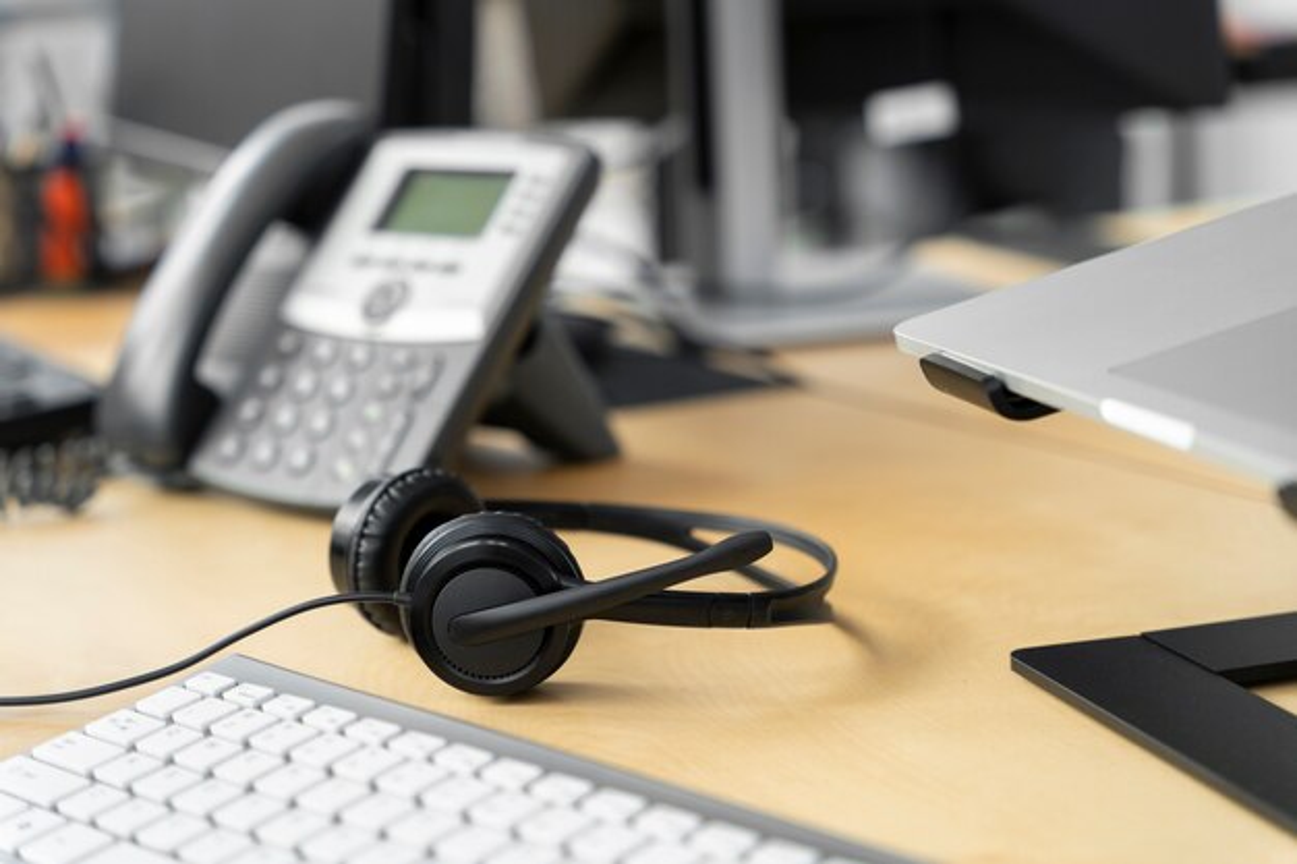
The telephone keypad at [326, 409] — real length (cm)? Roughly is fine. 10
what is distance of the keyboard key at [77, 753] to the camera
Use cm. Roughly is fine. 73
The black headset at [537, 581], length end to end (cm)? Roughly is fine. 16
